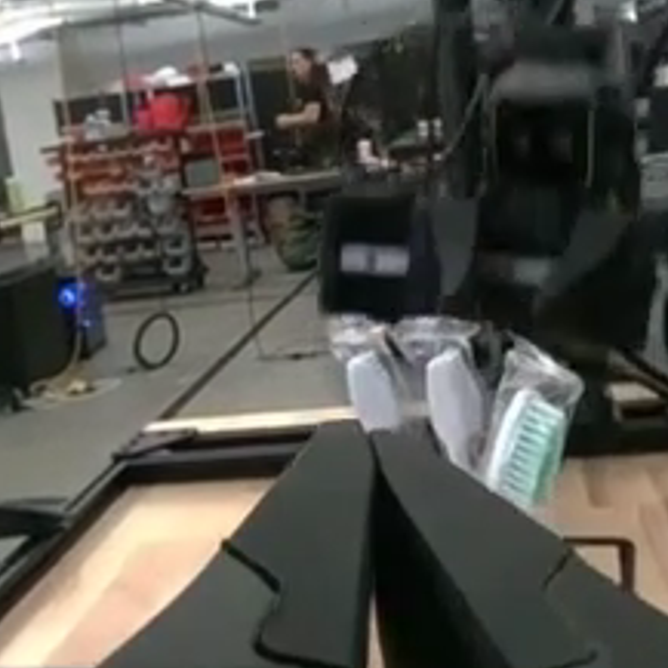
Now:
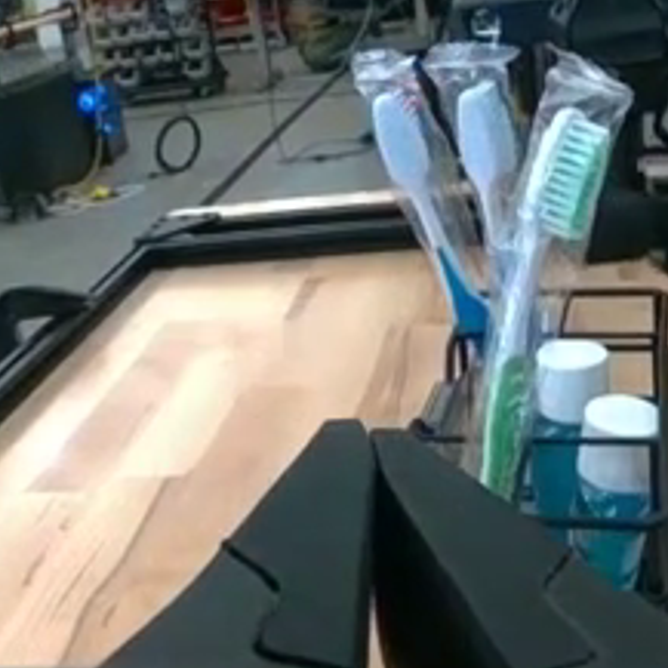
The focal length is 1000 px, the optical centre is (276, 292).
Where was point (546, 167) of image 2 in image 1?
[508, 444]
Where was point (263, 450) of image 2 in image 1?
out of view
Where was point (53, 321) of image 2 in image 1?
[29, 542]
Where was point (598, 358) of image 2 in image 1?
hidden
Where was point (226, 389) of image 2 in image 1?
hidden
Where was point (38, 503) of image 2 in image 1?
out of view
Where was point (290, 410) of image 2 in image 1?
hidden
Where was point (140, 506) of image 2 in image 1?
out of view
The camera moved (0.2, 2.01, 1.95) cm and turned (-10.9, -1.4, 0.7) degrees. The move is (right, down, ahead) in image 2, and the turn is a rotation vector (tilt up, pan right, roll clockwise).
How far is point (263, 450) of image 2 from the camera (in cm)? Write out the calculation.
Match in image 1: out of view, so can't triangulate
Depth ≈ 49.0 cm
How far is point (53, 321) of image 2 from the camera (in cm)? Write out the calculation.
Match in image 1: (29, 542)
Lens distortion: small
Without the rotation = (29, 542) rotated by (10.9, 1.4, -0.7) degrees = (63, 349)
Disparity in y = 349 - 321 = 28 px
Pixels from centre = 349 - 292 = 57 px
Depth = (focal length · move down - pixels from centre · move ahead) / disparity = (1000 · 2.01 - 57 · 1.95) / 28 = (2010 - 111.15) / 28 = 1898.85 / 28 = 67.8 cm
